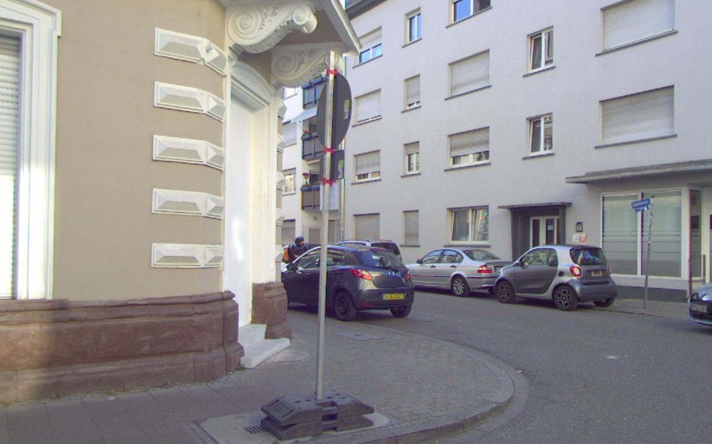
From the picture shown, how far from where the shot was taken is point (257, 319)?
26.7 feet

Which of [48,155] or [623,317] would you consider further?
[623,317]

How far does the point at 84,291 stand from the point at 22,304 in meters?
0.54

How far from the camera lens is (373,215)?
26.8m

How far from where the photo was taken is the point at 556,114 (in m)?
18.7

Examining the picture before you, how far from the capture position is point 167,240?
19.6 feet

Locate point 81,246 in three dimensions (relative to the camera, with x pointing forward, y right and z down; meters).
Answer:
(5.55, -2.68, 0.23)

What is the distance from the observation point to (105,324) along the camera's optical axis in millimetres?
5512

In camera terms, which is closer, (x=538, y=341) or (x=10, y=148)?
(x=10, y=148)

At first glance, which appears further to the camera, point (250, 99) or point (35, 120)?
point (250, 99)

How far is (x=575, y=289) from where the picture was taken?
13667mm

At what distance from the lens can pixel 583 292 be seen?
546 inches

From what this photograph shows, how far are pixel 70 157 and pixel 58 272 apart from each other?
107 centimetres

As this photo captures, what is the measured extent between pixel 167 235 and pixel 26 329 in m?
1.56

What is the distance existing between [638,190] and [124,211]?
1492cm

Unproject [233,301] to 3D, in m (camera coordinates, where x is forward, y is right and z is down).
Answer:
(7.71, -1.66, 1.04)

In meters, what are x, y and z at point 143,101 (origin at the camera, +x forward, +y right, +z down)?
(5.91, -2.20, -1.20)

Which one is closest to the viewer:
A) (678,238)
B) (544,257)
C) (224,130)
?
(224,130)

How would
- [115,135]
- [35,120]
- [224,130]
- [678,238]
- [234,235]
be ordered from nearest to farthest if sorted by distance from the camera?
1. [35,120]
2. [115,135]
3. [224,130]
4. [234,235]
5. [678,238]

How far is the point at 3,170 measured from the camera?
5.43 m

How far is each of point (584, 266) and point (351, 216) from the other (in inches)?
609

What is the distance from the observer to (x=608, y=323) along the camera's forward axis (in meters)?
10.5

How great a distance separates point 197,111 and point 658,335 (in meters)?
7.90
